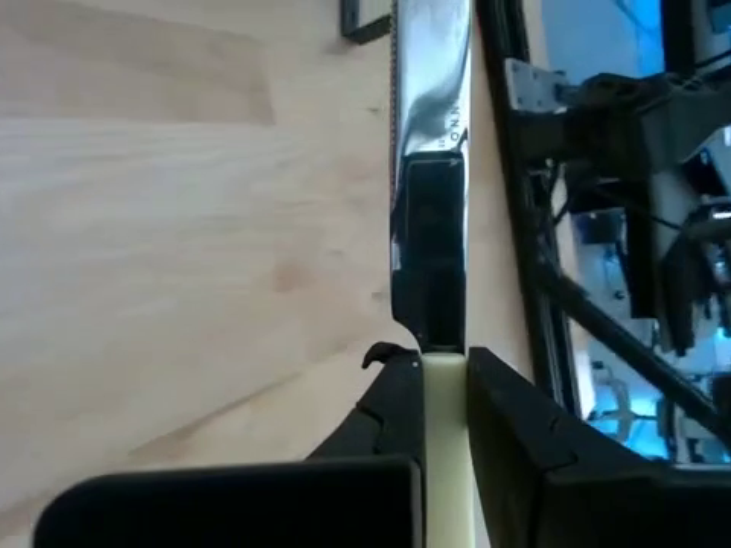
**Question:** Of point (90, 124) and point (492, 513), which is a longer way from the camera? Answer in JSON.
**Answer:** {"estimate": "point (90, 124)"}

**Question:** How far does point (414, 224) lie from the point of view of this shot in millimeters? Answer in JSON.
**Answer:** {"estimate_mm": 97}

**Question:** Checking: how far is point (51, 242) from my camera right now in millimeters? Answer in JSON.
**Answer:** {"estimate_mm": 201}

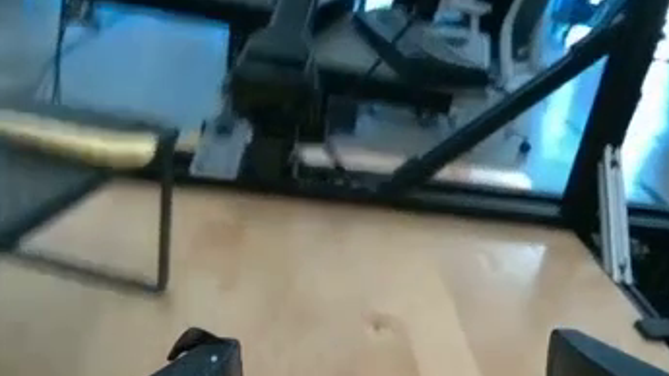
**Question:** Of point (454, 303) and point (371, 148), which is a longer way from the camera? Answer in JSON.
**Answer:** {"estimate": "point (371, 148)"}

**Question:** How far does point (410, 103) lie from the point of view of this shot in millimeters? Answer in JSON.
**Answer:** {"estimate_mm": 1058}

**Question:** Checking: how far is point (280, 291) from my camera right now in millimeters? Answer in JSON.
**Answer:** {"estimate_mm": 527}

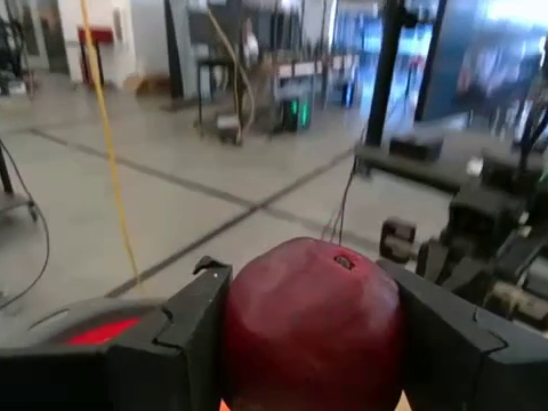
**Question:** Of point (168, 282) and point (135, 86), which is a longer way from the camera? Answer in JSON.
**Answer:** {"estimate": "point (135, 86)"}

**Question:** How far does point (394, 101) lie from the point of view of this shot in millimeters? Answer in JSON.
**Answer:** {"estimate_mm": 1067}

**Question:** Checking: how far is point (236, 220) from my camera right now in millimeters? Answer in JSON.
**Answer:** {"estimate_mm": 2759}

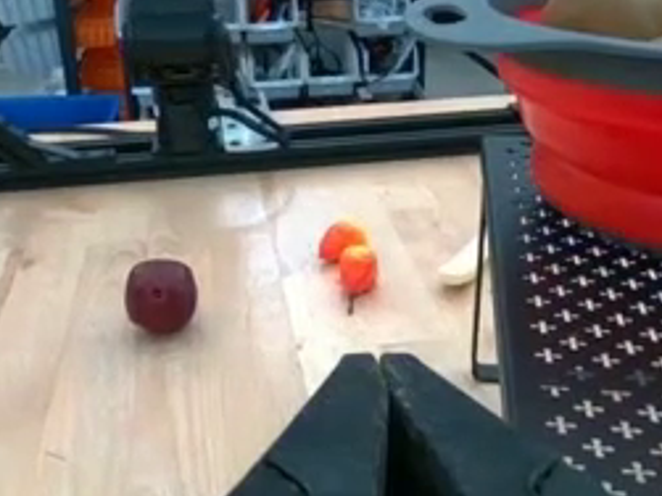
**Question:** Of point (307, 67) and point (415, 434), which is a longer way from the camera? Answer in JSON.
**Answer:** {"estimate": "point (307, 67)"}

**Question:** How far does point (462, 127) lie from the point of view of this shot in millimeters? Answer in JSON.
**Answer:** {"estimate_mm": 834}

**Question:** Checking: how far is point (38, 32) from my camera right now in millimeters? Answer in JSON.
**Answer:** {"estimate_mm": 2818}

